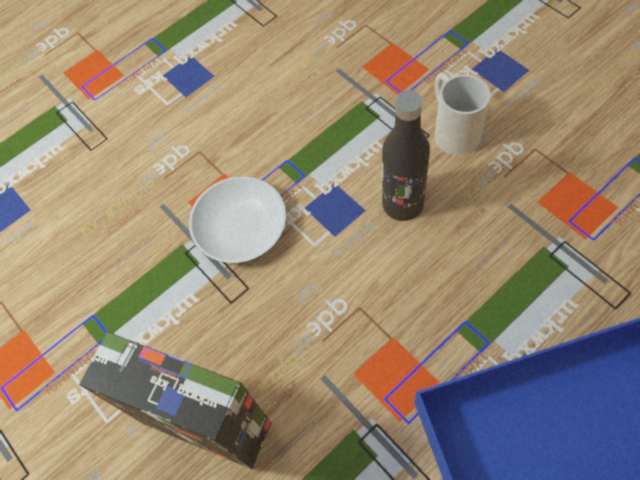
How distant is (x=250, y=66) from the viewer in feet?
3.55

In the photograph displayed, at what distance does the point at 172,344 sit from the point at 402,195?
1.200 feet

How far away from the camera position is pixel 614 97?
39.15 inches

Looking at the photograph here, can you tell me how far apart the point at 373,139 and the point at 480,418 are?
437 millimetres

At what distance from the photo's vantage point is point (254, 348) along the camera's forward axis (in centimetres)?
86.4

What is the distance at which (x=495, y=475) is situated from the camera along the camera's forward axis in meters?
0.77

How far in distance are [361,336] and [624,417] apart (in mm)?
330

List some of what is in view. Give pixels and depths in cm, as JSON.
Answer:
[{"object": "box", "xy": [178, 399], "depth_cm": 63.8}, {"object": "bowl", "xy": [237, 219], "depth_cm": 95.0}]

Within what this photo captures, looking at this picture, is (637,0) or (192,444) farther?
(637,0)

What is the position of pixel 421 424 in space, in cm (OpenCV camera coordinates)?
(12.4, 22.6, 80.2)

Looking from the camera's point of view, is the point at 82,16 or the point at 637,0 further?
the point at 82,16

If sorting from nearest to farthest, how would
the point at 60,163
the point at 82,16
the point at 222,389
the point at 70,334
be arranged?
1. the point at 222,389
2. the point at 70,334
3. the point at 60,163
4. the point at 82,16

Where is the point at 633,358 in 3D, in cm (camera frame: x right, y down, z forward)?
(39.0, 14.7, 81.3)

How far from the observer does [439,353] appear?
84.0 cm

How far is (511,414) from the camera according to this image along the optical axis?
0.80 meters

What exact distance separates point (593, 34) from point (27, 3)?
3.251 ft

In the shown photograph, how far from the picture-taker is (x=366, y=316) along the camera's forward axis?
87.1cm

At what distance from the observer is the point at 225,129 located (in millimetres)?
1029
